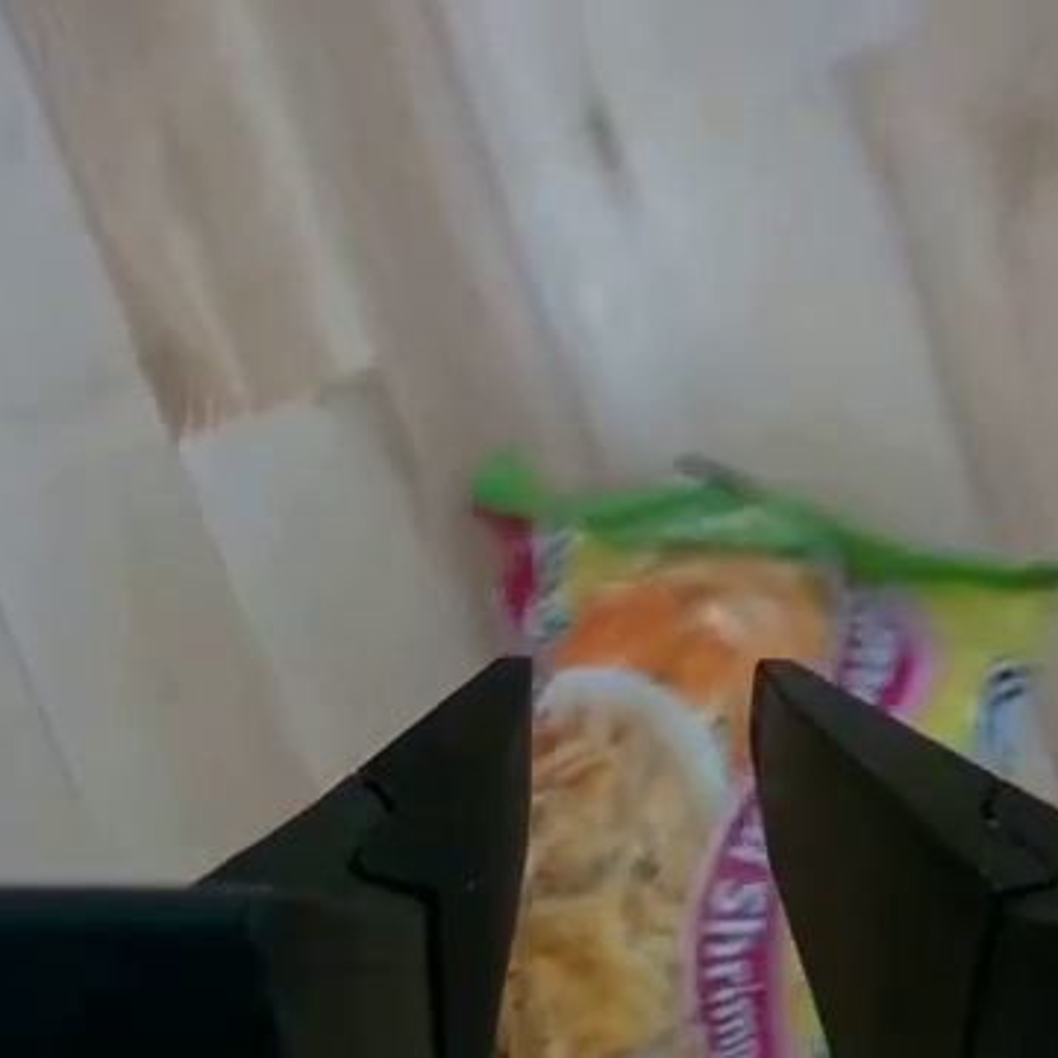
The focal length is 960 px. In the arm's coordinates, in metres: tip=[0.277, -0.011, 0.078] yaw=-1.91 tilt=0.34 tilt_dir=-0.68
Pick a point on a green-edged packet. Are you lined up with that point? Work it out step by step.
Green-edged packet: at (747, 636)
Going straight down, the gripper lands at: (587, 635)
Error right in the image ≈ 0.028 m
Error up in the image ≈ 0.000 m
Image right, in the arm's axes = (cos(yaw), sin(yaw)) = (cos(-1.91), sin(-1.91)) = (-0.333, -0.943)
Image up, in the arm's axes = (-sin(yaw), cos(yaw)) = (0.943, -0.333)
Move = error right × image right + error up × image up = 0.028 × (-0.333, -0.943) + 0.000 × (0.943, -0.333) = (-0.009, -0.026) m
Target = tip + move = (0.277, -0.011) + (-0.009, -0.026) = (0.268, -0.037) m
Length of the move = √((-0.009)² + (-0.026)²) = 0.028 m
Lined up (within 0.02 m)? 0.028 ≥ 0.02, so no
